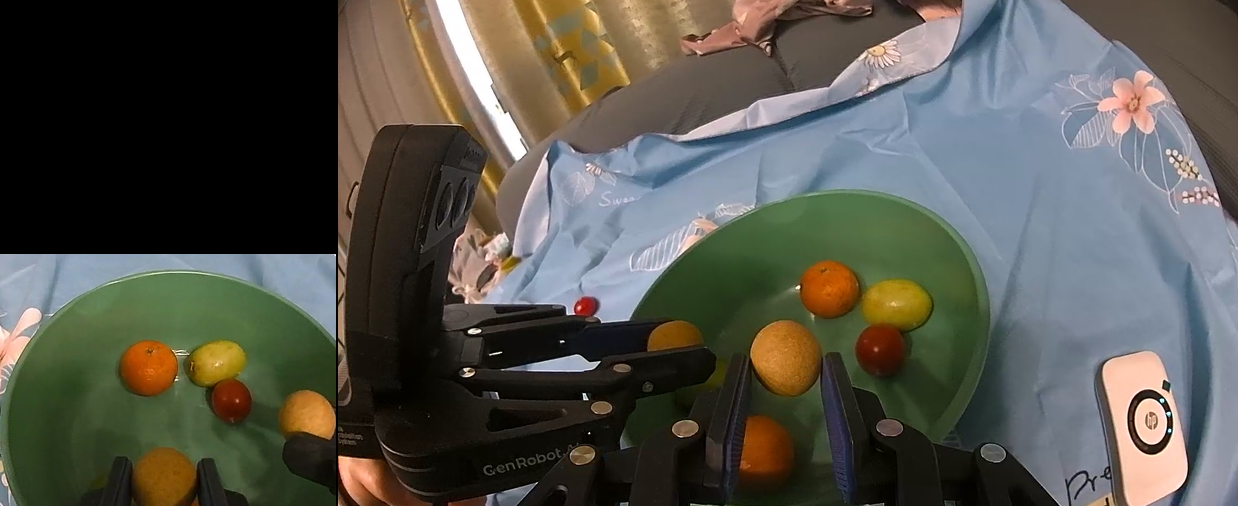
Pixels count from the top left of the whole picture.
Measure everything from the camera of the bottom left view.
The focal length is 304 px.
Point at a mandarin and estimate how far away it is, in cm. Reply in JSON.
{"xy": [149, 367], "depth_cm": 21.4}
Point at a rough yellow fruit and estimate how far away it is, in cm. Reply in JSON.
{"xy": [163, 481], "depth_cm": 10.4}
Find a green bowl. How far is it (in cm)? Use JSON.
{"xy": [49, 384], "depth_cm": 17.8}
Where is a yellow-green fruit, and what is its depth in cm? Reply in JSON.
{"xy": [215, 362], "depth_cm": 22.1}
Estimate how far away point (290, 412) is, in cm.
11.6
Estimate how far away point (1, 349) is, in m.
0.232
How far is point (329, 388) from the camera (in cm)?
18.2
